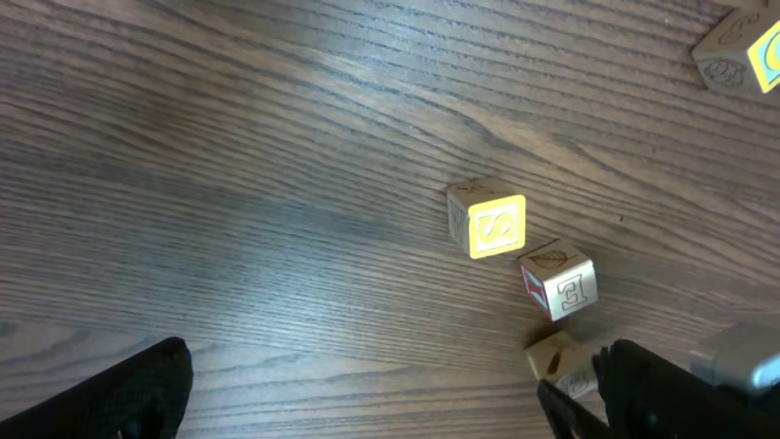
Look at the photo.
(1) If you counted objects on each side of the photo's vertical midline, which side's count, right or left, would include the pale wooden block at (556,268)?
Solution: Right.
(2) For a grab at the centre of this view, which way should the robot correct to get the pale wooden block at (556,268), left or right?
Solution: Right.
